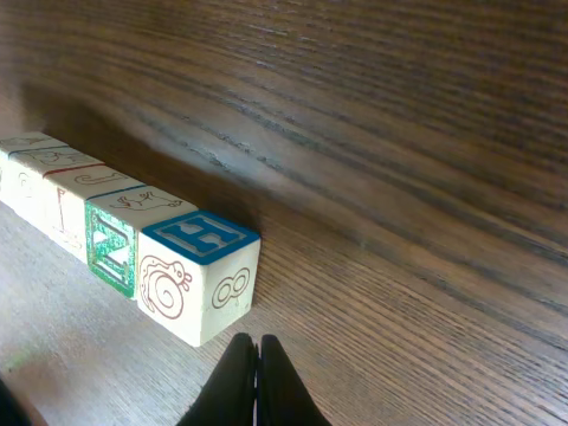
Q1. Can you tell me whether the spot at pixel (449, 142) or the spot at pixel (69, 342) is closer to the camera?
[1] the spot at pixel (69, 342)
[2] the spot at pixel (449, 142)
A1. 2

Q2. Can you tell me whether the spot at pixel (451, 77) or the spot at pixel (21, 149) is closer to the camera?
[1] the spot at pixel (451, 77)
[2] the spot at pixel (21, 149)
A2. 1

Q3. Can you tell me whether the spot at pixel (550, 356) or the spot at pixel (83, 44) is closer to the camera?
[1] the spot at pixel (83, 44)
[2] the spot at pixel (550, 356)
A3. 2

Q4. Now find how far the spot at pixel (466, 343) is from the spot at pixel (451, 77).
[1] 2 in
[2] 4 in
[3] 3 in
A4. 3

Q5. Find the distance between the spot at pixel (466, 343) and the camera.
[1] 4 in
[2] 2 in
A5. 1

